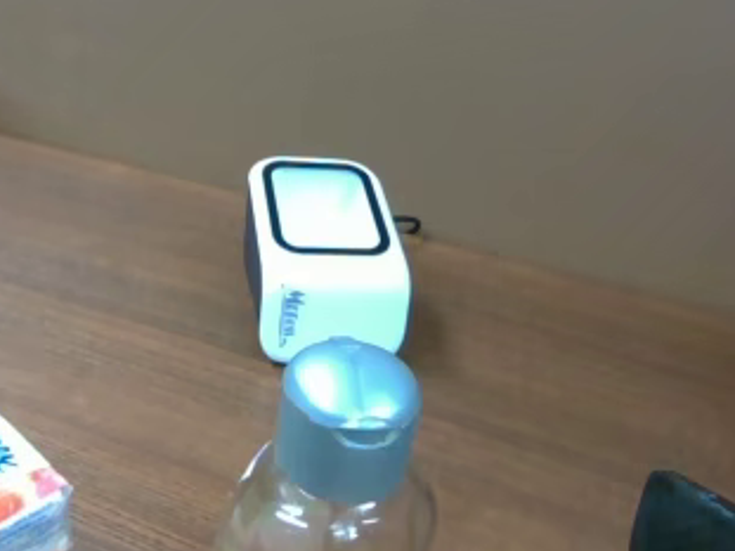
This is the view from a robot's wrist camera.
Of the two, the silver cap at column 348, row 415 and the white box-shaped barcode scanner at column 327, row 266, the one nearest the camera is the silver cap.
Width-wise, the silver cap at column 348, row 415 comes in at 1.2 inches.
